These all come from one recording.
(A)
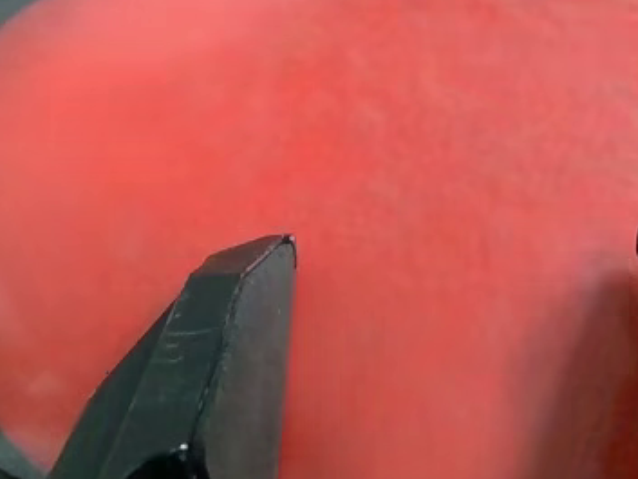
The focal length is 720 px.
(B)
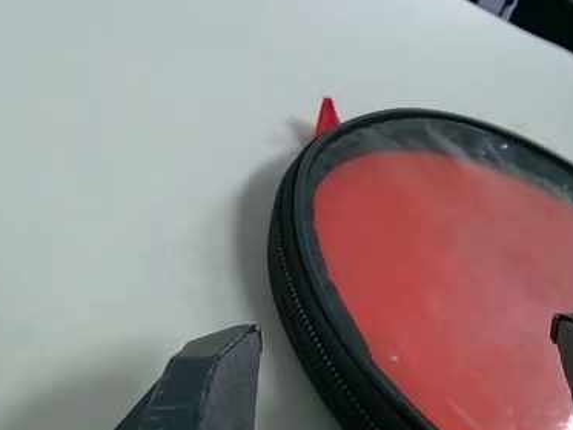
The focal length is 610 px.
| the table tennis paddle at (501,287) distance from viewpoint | 19.6 cm |
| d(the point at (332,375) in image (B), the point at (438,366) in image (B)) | 3.3 cm |
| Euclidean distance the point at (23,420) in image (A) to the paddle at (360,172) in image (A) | 6.4 cm |
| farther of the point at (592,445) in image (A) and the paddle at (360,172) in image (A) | the paddle at (360,172) in image (A) |
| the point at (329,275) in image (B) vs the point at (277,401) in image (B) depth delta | 2.2 cm |
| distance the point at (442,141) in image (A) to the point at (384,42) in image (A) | 3.1 cm |
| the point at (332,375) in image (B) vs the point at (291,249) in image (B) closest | the point at (332,375) in image (B) |
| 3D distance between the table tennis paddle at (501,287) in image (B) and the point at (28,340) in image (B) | 14.2 cm |
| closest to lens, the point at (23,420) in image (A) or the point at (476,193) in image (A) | the point at (23,420) in image (A) |
